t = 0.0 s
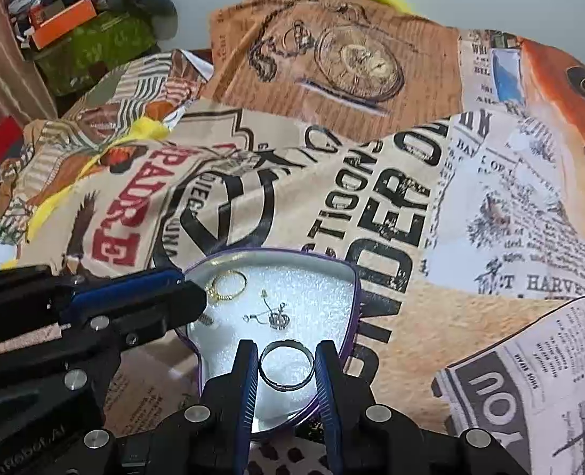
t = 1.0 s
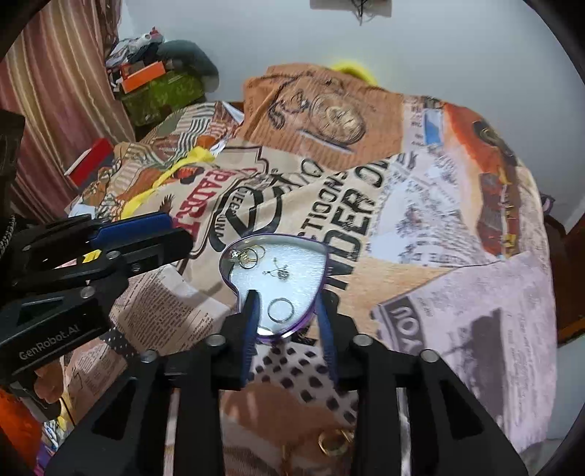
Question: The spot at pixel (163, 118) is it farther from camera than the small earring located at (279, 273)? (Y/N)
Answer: Y

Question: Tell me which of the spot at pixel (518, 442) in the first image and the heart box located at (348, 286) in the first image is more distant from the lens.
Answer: the heart box located at (348, 286) in the first image

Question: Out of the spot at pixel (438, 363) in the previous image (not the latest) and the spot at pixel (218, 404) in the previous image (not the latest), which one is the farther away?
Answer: the spot at pixel (438, 363) in the previous image (not the latest)

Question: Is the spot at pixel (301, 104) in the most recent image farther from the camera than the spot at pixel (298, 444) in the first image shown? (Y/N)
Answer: Y

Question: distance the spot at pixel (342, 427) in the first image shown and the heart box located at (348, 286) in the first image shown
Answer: 9.3 cm

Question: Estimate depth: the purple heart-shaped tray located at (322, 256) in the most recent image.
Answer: 19.8 cm

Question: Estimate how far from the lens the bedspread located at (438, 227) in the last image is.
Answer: 22.0 cm

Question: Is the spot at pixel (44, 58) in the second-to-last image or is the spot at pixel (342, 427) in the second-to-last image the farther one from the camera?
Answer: the spot at pixel (44, 58) in the second-to-last image

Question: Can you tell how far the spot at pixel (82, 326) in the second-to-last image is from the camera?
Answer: 9.4 cm

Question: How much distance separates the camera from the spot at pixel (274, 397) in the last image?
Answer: 13.0 cm

